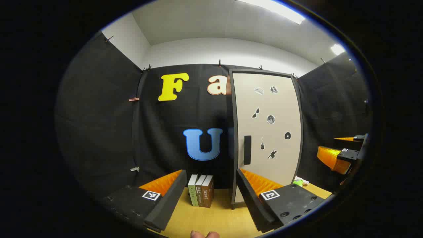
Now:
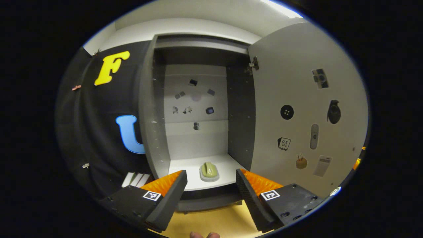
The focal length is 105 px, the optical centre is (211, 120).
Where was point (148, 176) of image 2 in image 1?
[211, 176]
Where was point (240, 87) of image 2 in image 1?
hidden
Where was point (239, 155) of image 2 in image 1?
hidden
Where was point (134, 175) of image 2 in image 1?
[197, 176]
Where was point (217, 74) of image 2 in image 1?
hidden
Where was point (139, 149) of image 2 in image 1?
[202, 156]
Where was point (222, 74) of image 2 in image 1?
hidden
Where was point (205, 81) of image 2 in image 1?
hidden
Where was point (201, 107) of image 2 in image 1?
hidden
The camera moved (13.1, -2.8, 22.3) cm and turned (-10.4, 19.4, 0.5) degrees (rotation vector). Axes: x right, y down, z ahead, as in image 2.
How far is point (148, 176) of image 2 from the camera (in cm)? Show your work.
Match in image 1: (211, 176)
Lens distortion: too large to triangulate
Depth ≈ 42.3 cm
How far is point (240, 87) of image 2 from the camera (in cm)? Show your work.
Match in image 1: hidden, so can't triangulate
Depth ≈ 44.4 cm
